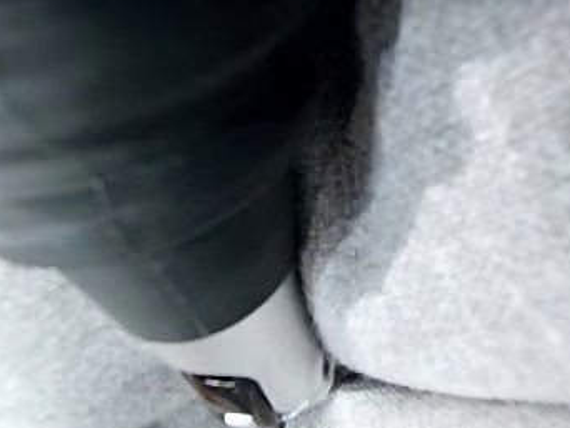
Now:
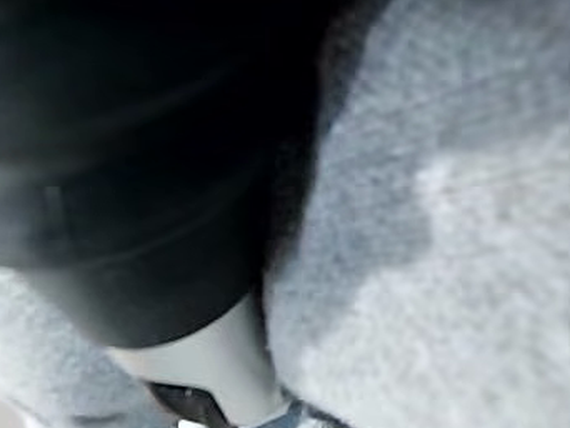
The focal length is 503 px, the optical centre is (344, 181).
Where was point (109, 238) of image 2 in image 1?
on the gripper
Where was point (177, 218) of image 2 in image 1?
on the gripper
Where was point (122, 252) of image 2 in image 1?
on the gripper
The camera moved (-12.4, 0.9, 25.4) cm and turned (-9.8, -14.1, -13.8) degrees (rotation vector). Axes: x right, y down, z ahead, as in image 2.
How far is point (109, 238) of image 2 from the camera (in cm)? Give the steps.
Match in image 1: it moves with the camera, so can't triangulate
Estimated depth ≈ 6.2 cm
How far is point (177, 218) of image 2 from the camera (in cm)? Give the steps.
Match in image 1: it moves with the camera, so can't triangulate
Estimated depth ≈ 6.4 cm
